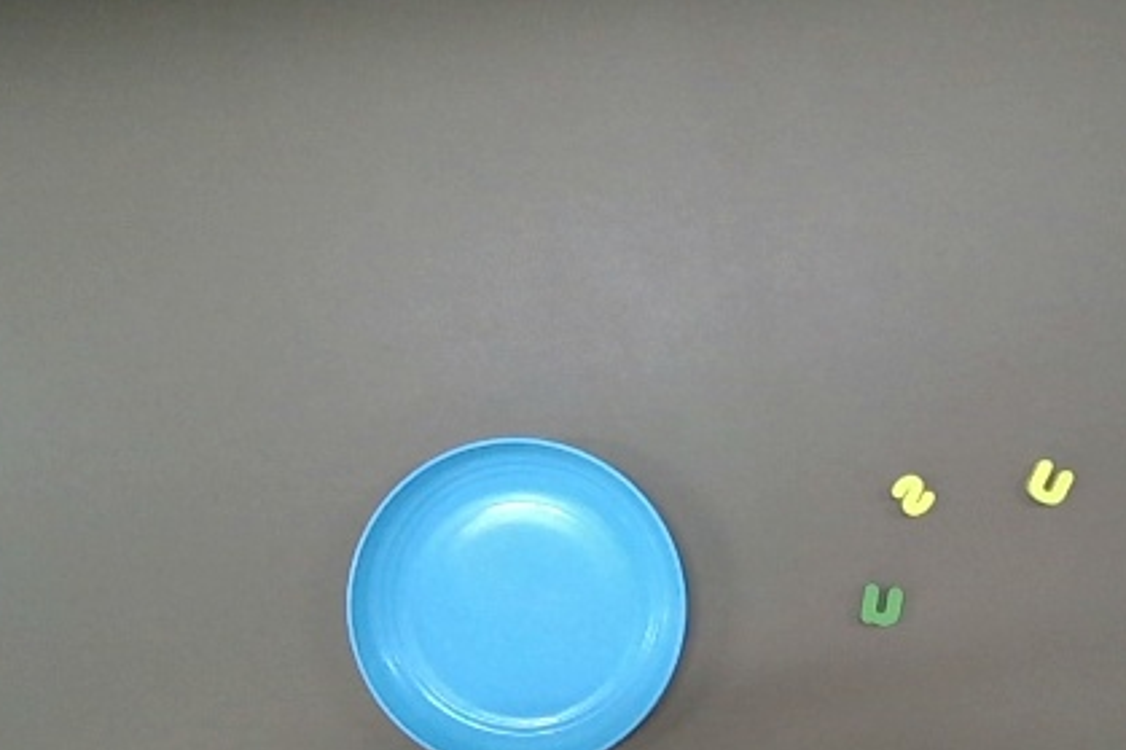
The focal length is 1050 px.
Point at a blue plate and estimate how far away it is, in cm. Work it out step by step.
Location: (514, 606)
Edges: (348, 607), (686, 607)
Span in the image = 686 - 348 = 338 px
Physical span ≈ 19.9 cm
Depth = focal length × physical span / span in the image = 1050 × 19.9 / 338 = 61.8 cm
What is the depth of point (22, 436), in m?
0.62
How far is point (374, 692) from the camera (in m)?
0.61
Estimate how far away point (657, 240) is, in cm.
62.4
